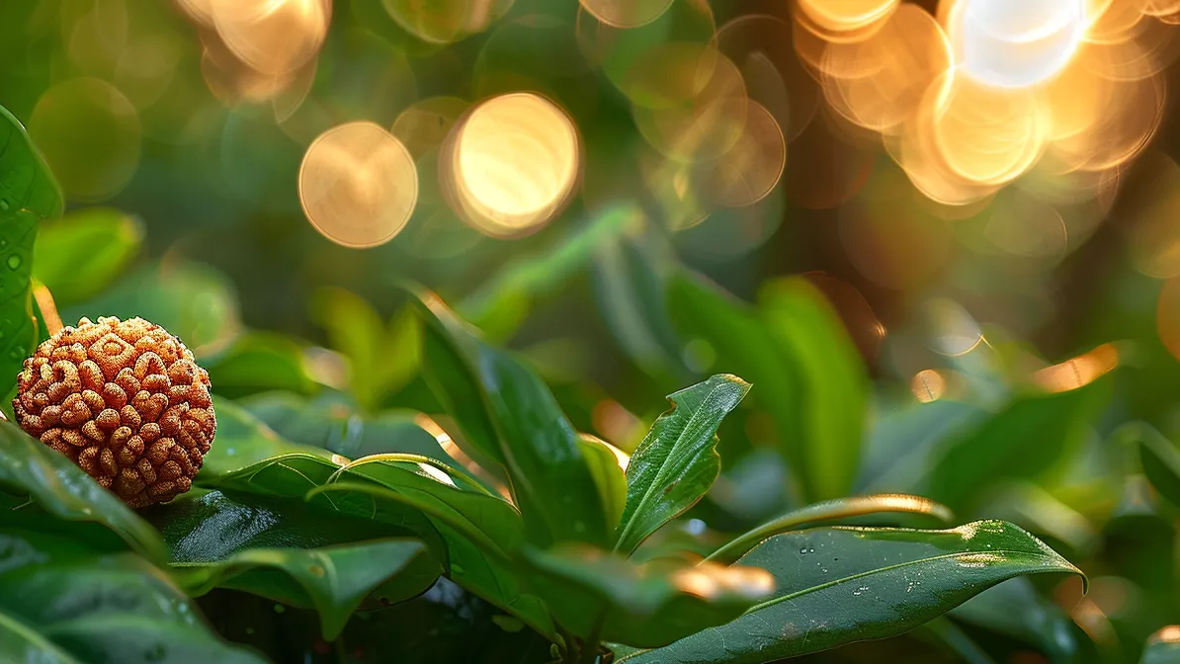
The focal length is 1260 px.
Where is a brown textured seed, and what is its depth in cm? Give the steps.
Position in the image: (122, 406)
Edges: (35, 351), (203, 460)
Size in pixels = √((203 − 35)² + (460 − 351)²) = 200 px
True size ≈ 3.2 cm
Depth = focal length × true size / size in pixels = 1260 × 3.2 / 200 = 20.2 cm
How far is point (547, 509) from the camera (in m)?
0.188
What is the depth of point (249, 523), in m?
0.200
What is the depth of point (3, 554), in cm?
16.4
